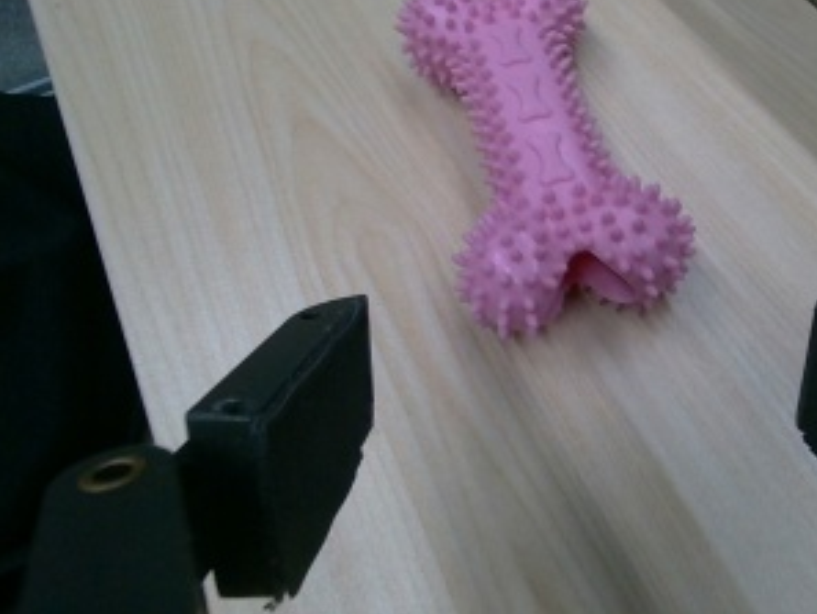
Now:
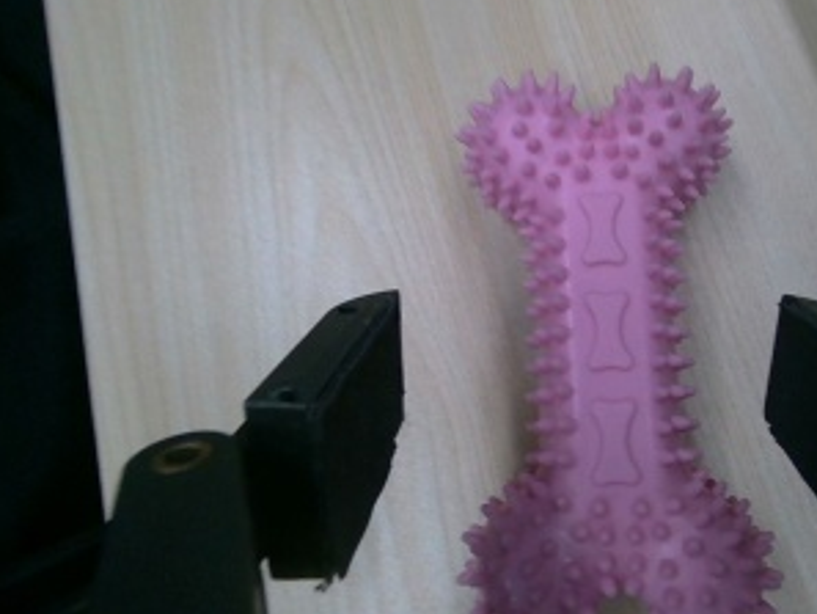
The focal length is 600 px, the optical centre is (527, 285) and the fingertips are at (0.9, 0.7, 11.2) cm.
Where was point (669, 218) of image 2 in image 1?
[555, 34]
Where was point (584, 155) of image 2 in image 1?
[487, 8]
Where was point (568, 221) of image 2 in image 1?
[484, 46]
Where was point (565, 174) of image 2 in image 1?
[476, 21]
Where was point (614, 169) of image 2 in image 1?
[510, 13]
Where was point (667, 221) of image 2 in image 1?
[554, 36]
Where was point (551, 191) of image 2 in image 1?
[468, 33]
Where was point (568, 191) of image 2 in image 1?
[480, 29]
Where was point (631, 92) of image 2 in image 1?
out of view
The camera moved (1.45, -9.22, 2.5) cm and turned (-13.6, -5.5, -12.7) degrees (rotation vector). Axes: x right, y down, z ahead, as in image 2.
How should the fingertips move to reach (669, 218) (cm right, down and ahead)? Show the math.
In image 1: (555, 34)
Lens distortion: small
Without the rotation = (555, 34) rotated by (13.6, 5.5, 12.7) degrees = (702, -138)
Shift in y = -138 − 218 = -356 px
Pixels from centre = -138 − 285 = -423 px
Depth = (focal length × move down − pixels from centre × move ahead) / shift = (600 × (-9.22) − (-423) × 2.5) / (-356) = (-5532 − (-1057.5)) / (-356) = -4474.5 / (-356) = 12.6 cm
Right of the camera = (x − centre x) × depth / focal length = (669 − 527) × 12.6 / 600 = 3.0 cm
Down from the camera = (y − centre y) × depth / focal length = (218 − 285) × 12.6 / 600 = -1.4 cm
From the fingertips = (right, down, depth) − fingertips = (3.0, -1.4, 12.6) − (0.9, 0.7, 11.2) = (2.1, -2.1, 1.4) cm
Between the fingers? no
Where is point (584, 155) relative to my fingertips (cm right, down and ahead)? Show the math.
In image 1: (487, 8)
Lens distortion: small
Without the rotation = (487, 8) rotated by (13.6, 5.5, 12.7) degrees = (632, -186)
Shift in y = -186 − 155 = -341 px
Pixels from centre = -186 − 285 = -471 px
Depth = (focal length × move down − pixels from centre × move ahead) / shift = (600 × (-9.22) − (-471) × 2.5) / (-341) = (-5532 − (-1177.5)) / (-341) = -4354.5 / (-341) = 12.8 cm
Right of the camera = (x − centre x) × depth / focal length = (584 − 527) × 12.8 / 600 = 1.2 cm
Down from the camera = (y − centre y) × depth / focal length = (155 − 285) × 12.8 / 600 = -2.8 cm
From the fingertips = (right, down, depth) − fingertips = (1.2, -2.8, 12.8) − (0.9, 0.7, 11.2) = (0.3, -3.5, 1.6) cm
Between the fingers? no
